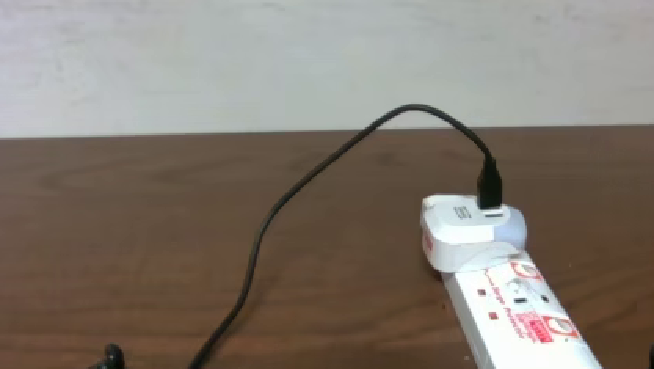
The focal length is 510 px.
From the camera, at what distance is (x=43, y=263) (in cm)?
40.0

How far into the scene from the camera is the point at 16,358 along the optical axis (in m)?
0.316

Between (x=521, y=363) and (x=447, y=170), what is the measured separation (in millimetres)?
280

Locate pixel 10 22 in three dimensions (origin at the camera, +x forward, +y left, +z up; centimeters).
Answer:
(54.7, 31.0, 15.8)

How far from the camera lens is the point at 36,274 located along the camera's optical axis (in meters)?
0.388

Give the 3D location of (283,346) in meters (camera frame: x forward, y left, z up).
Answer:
(0.313, 0.027, -0.100)

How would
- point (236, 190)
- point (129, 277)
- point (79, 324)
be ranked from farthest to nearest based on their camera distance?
point (236, 190) > point (129, 277) > point (79, 324)

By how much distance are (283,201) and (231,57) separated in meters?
0.205

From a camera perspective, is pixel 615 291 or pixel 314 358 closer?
pixel 314 358

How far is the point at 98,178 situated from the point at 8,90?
0.157 metres

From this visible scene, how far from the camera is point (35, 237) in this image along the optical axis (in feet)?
1.412

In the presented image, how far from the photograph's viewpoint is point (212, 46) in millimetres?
568

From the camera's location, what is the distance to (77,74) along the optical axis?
0.573 m

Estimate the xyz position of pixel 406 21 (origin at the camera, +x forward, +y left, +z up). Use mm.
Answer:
(565, -89, 178)

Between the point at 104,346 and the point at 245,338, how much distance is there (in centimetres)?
8.5

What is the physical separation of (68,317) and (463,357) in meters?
0.256

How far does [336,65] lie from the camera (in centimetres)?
58.5

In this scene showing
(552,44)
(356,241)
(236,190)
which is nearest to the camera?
(356,241)

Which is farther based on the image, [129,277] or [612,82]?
[612,82]

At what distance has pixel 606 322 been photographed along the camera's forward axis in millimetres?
316

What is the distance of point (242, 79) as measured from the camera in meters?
0.588

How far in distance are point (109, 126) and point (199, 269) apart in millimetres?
290

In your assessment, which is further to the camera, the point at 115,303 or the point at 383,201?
the point at 383,201
